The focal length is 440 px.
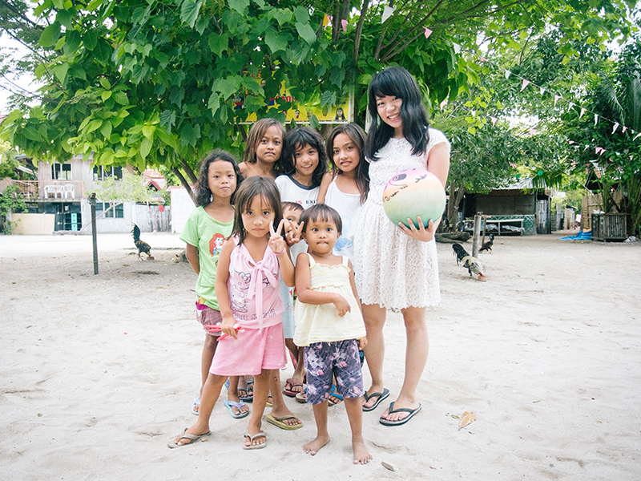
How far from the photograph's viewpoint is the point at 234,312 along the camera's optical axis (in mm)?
2305

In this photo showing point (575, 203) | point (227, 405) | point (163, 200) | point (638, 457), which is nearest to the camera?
point (638, 457)

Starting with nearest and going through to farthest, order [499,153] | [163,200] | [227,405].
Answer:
[227,405], [499,153], [163,200]

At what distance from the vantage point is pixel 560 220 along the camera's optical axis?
32.4m

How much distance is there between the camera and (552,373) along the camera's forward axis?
10.5ft

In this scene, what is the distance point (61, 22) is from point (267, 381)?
13.4 feet

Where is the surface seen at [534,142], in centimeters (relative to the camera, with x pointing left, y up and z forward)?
(-674, 308, 1378)

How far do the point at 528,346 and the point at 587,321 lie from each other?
55.1 inches

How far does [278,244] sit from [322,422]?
0.92 metres

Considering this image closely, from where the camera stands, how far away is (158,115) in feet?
17.9

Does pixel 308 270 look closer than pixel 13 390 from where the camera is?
Yes

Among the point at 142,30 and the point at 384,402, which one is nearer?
the point at 384,402

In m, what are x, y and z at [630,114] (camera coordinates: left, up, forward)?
(-10.70, 4.34, 15.04)

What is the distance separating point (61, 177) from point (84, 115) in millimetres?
29625

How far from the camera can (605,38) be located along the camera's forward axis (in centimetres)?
559

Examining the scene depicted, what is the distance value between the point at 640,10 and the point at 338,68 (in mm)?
4941

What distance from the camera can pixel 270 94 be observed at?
5.24 meters

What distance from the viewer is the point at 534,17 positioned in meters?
5.26

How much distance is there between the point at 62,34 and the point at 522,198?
76.4 feet

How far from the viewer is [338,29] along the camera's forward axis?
5193mm

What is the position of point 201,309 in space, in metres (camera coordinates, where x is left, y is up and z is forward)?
(0.70, -0.41, 2.61)

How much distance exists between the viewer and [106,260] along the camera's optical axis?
11171 millimetres

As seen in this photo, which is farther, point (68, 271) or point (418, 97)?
point (68, 271)
